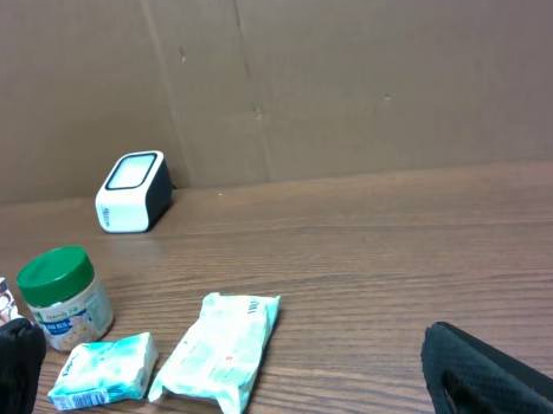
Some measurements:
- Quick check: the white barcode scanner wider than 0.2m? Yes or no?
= no
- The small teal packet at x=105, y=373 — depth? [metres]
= 0.300
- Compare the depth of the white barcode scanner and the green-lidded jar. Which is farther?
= white barcode scanner
